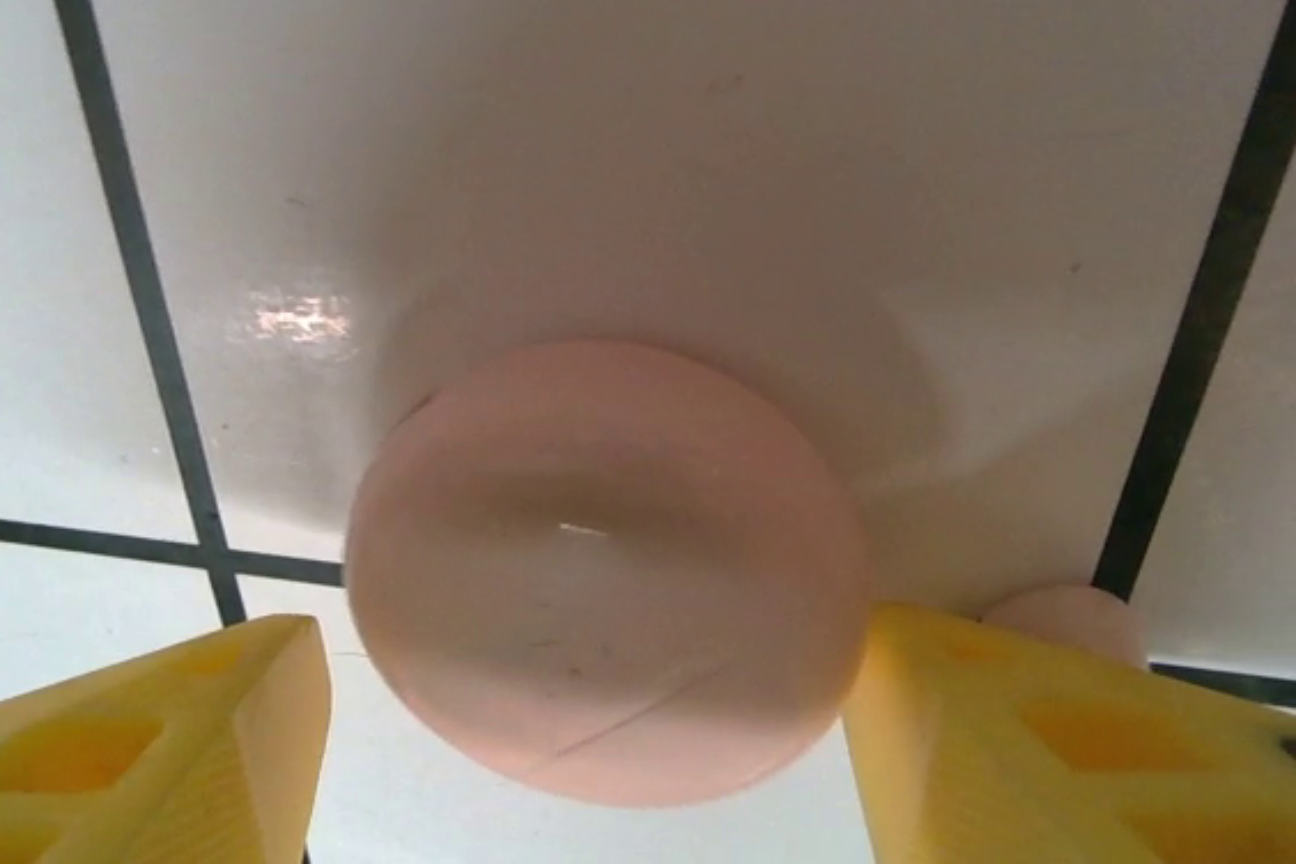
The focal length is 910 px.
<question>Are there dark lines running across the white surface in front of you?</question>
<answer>Yes, there are.</answer>
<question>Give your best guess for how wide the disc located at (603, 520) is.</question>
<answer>It measures about 0.048m.</answer>
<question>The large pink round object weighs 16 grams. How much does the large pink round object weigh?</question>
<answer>The large pink round object weighs 16 grams.</answer>
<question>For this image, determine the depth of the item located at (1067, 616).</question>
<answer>Close to 0.086m.</answer>
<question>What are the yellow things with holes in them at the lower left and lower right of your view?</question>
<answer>They are the fingers of my gripper.</answer>
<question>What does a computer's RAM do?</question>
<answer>RAM temporarily holds the data and programs a computer is currently using.</answer>
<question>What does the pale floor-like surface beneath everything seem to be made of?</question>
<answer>Glossy ceramic tile.</answer>
